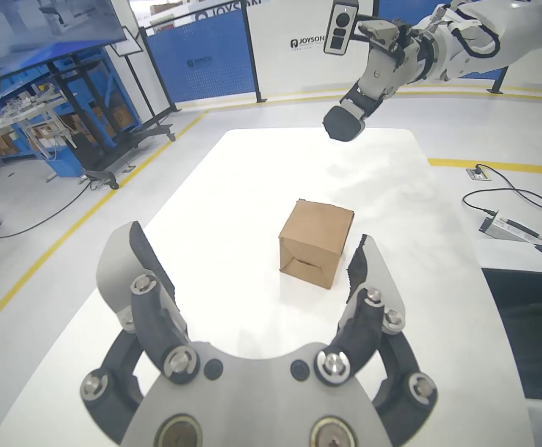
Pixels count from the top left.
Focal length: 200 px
The breadth of the carton is about 7.7 cm.
The camera depth at the carton is 24.5 cm.
The estimate for the length of the carton is 11.3 cm.
